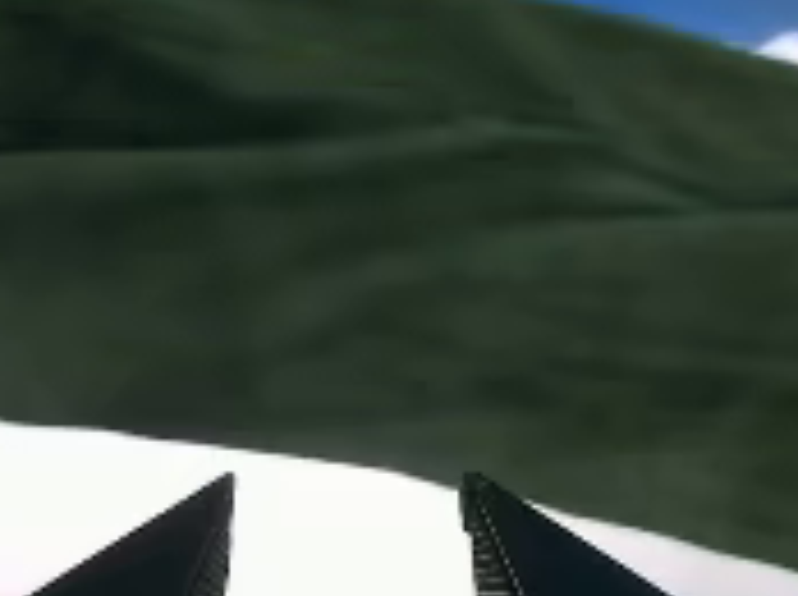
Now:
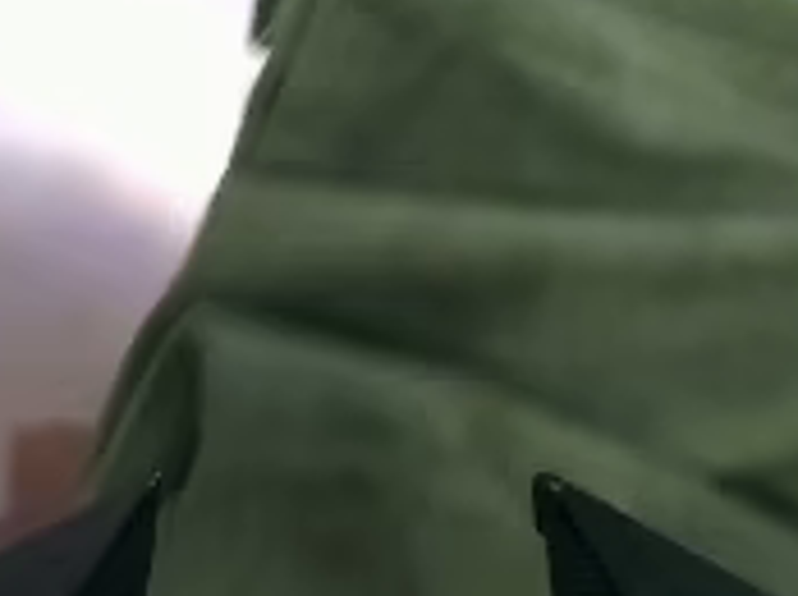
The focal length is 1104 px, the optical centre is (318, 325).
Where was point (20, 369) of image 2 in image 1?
out of view
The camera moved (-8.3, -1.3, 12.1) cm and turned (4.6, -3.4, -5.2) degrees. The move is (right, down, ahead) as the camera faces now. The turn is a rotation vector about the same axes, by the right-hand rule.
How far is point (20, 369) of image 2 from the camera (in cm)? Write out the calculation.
Same point in image 1: out of view, so can't triangulate
Estimated depth ≈ 25.5 cm
